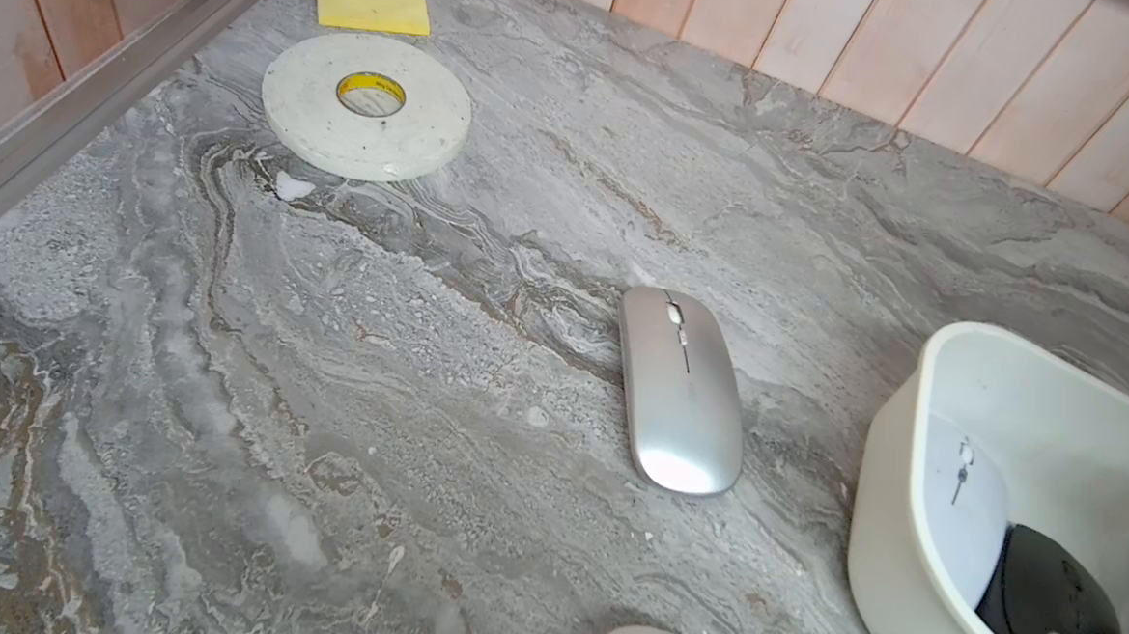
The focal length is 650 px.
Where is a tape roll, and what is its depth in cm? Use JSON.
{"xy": [365, 108], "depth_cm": 39.8}
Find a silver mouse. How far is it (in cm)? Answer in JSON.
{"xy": [685, 407], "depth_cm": 29.6}
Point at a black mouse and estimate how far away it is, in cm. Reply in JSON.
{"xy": [1054, 610], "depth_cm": 27.0}
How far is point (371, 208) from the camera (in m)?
0.35
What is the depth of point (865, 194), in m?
0.47
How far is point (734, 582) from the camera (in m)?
0.28
